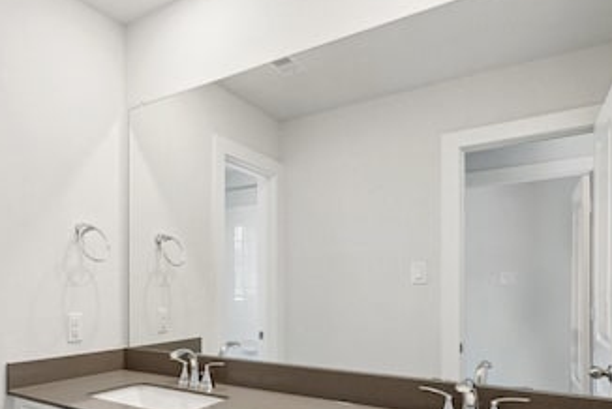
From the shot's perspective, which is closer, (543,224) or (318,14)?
(543,224)

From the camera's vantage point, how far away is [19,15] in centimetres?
185

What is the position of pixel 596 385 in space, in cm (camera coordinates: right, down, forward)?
(71, 47, 145)

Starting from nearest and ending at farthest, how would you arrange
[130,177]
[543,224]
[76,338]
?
[543,224]
[76,338]
[130,177]

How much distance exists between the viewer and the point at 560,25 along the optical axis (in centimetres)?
162

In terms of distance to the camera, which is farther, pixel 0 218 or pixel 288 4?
pixel 288 4

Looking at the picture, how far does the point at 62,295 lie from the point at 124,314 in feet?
1.19

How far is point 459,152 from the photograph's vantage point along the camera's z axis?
1713 mm

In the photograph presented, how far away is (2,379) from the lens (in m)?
1.58

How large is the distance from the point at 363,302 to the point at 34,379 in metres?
1.23

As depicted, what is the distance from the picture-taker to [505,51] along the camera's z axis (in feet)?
5.52

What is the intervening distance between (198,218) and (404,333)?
0.95 m

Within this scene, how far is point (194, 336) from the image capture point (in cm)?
204

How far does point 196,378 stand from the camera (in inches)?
72.6

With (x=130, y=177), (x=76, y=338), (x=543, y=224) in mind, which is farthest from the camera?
(x=130, y=177)

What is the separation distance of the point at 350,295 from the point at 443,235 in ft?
1.16

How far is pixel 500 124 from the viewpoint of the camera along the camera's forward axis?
5.48ft

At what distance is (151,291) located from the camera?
84.8 inches

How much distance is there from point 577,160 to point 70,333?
1.75 meters

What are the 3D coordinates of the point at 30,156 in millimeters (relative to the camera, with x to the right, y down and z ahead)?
(-1031, -188, 1797)

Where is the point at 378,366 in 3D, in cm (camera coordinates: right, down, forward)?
(22, 53, 169)

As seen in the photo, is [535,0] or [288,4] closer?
[535,0]

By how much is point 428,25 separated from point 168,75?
1041 mm
